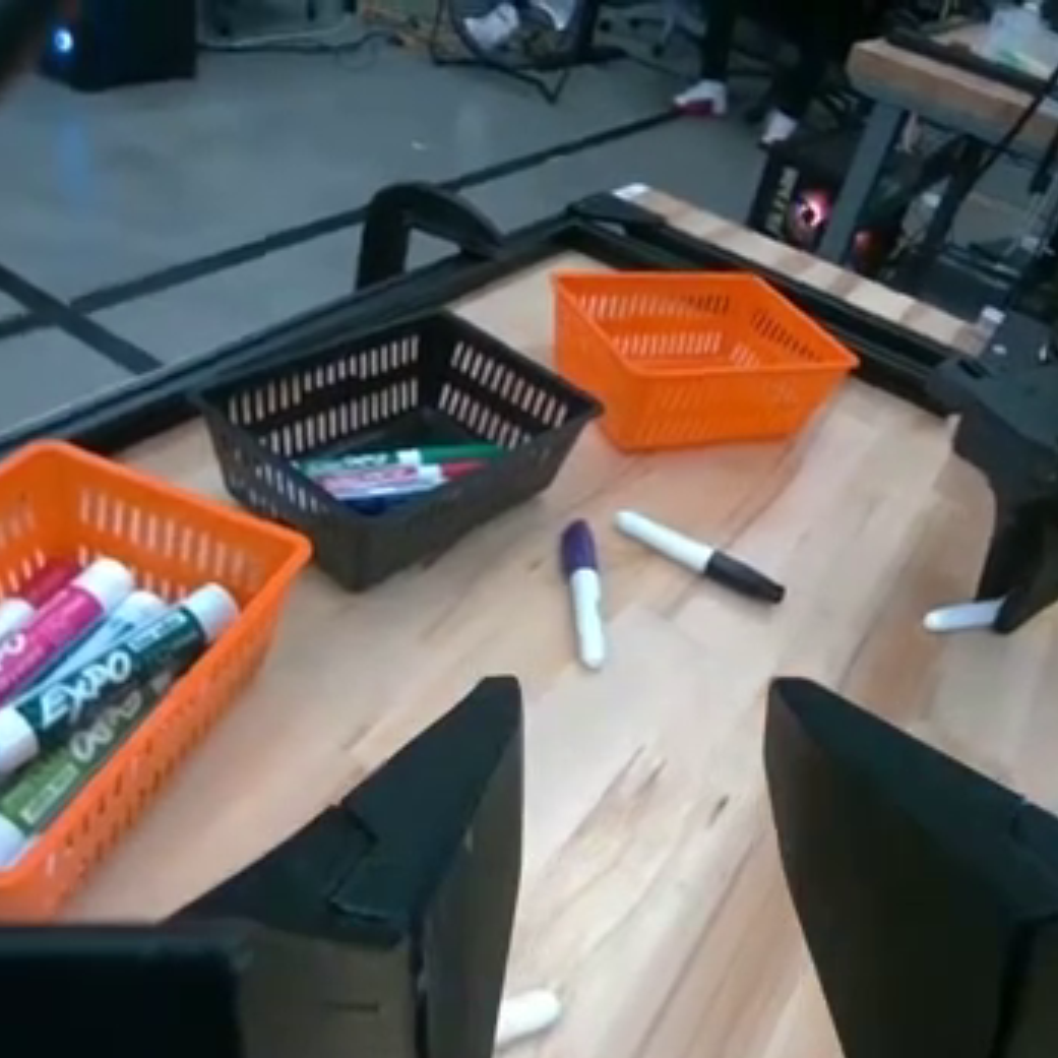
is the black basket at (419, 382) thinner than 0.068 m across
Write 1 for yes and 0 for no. 0
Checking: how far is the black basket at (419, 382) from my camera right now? 51.8 cm
